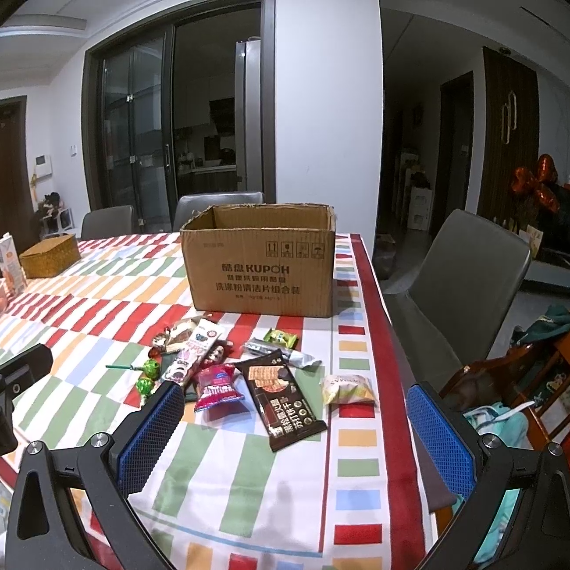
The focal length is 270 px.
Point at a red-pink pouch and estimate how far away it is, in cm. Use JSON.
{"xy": [217, 386], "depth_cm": 27.7}
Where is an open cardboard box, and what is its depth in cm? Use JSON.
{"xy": [261, 272], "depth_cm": 39.3}
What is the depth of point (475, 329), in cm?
59.6
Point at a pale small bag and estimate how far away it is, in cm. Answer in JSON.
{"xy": [347, 388], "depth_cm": 27.9}
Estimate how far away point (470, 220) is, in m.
0.651
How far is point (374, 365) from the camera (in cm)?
34.1
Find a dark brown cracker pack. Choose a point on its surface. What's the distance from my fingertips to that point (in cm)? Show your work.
Where the fingertips would meet: pixel (297, 376), depth ≈ 12.9 cm
Dark brown cracker pack: pixel (283, 397), depth ≈ 28.0 cm
Forward = object depth - fingertip depth = 28.0 - 12.9 = 15.1 cm
Right of the fingertips ≈ -1.4 cm
Down from the fingertips ≈ 6.6 cm
Total distance = √(forward² + right² + down²) = √(15.1² + (-1.4)² + 6.6²) = 16.5 cm
